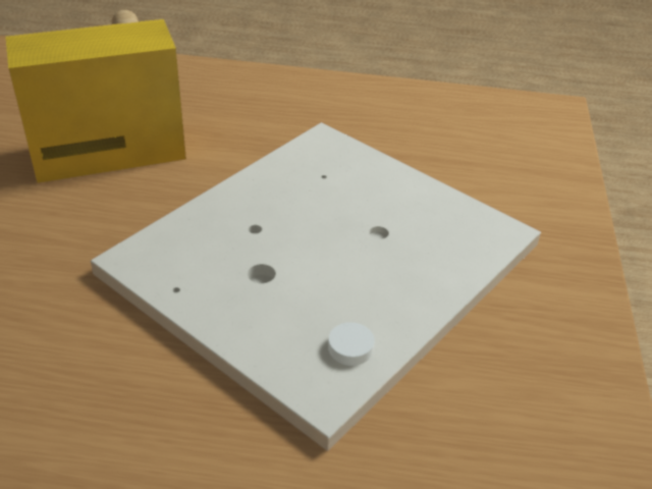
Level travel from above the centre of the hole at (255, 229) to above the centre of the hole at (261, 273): 3.9 centimeters
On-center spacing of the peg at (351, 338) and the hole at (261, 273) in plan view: 7.3 centimeters
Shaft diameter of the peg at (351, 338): 2.3 centimeters
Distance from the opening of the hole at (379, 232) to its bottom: 0.5 centimeters
